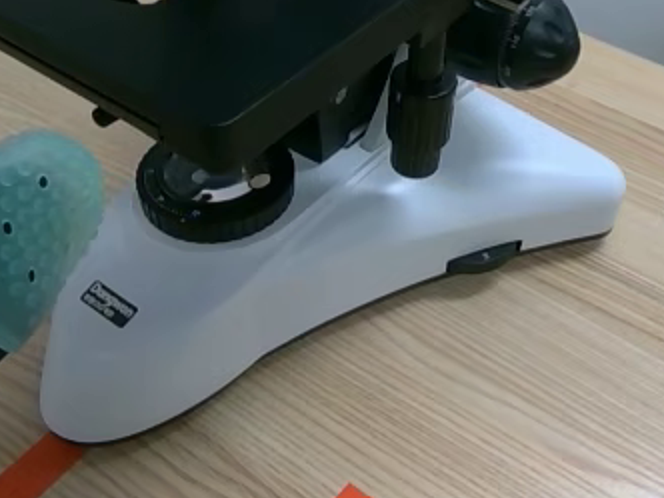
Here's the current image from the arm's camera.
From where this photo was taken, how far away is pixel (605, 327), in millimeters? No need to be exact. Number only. 387
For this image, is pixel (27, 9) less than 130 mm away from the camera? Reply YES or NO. NO.
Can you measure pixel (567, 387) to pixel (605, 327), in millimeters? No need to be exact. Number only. 43
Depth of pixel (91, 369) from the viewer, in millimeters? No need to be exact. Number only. 322
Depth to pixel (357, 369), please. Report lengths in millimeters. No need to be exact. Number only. 373
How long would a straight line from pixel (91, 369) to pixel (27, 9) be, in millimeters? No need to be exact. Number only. 144
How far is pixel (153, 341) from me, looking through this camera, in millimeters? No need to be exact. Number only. 318
